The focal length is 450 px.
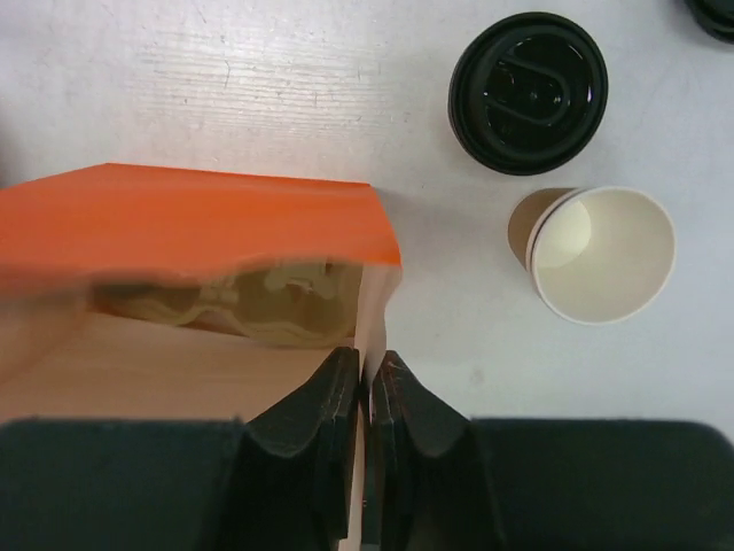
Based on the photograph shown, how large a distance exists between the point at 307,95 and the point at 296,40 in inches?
1.54

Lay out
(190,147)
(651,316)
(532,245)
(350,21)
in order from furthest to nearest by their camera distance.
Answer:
(651,316), (190,147), (350,21), (532,245)

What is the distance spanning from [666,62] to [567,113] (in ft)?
0.53

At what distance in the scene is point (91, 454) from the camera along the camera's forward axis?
0.03 meters

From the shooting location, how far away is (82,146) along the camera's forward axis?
13.86 inches

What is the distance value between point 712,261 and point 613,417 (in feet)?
0.54

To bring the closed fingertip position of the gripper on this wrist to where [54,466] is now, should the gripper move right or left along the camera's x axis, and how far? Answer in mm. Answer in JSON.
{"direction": "left", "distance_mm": 18}

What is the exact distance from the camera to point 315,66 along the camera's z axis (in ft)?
1.10

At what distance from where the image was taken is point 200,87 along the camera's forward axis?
340mm

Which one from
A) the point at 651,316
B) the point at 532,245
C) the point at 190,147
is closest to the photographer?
the point at 532,245

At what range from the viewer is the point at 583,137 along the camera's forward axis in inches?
10.11

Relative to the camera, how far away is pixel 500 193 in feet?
1.20

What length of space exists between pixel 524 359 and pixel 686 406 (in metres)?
0.17

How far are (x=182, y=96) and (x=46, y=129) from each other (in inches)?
4.41

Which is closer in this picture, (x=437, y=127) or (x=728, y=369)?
(x=437, y=127)

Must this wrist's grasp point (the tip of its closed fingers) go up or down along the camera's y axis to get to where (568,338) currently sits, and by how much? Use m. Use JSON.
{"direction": "down", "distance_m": 0.039}

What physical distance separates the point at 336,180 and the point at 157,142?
0.14 m

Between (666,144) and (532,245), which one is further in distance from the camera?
(666,144)

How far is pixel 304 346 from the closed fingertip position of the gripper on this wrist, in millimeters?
197

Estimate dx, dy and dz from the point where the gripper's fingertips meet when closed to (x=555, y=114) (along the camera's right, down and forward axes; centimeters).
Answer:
(10.8, -10.7, 9.8)

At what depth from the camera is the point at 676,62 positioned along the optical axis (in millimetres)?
336

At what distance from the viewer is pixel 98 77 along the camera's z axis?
33.7 centimetres

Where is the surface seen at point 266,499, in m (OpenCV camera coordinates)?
(-0.011, 0.025, 0.049)

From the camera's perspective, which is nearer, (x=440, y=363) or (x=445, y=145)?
(x=445, y=145)

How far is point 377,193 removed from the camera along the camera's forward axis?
14.33 inches

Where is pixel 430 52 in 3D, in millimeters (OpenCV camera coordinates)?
(49, -165, 334)

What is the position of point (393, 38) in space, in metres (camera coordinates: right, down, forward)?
(0.022, -0.174, 0.331)
